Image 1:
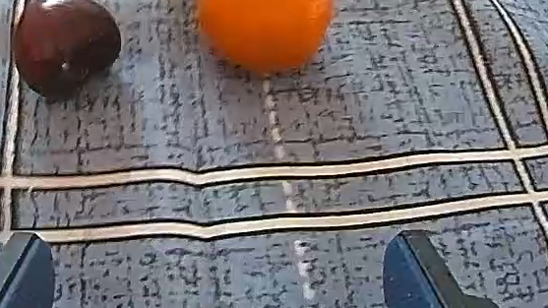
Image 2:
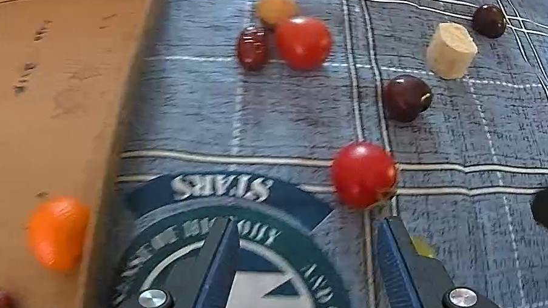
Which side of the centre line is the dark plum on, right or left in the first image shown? Left
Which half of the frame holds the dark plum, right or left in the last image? Right
